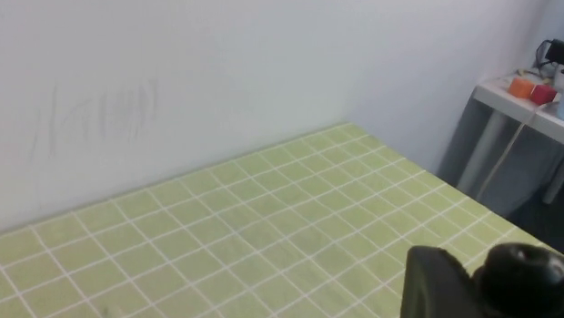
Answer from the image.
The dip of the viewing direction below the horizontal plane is 32 deg.
